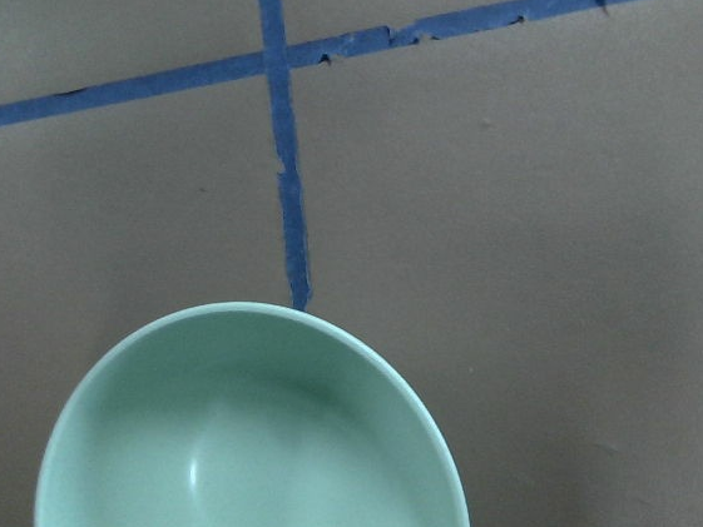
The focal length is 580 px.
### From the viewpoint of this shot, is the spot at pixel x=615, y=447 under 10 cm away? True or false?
false

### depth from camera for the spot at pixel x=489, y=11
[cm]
Approximately 22.3 cm.

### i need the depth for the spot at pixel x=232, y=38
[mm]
About 246 mm.

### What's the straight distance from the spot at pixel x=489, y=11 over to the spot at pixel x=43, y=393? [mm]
It's about 243 mm.

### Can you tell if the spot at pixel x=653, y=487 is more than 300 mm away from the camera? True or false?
false

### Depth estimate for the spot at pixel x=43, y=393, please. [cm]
Looks like 25.3 cm.

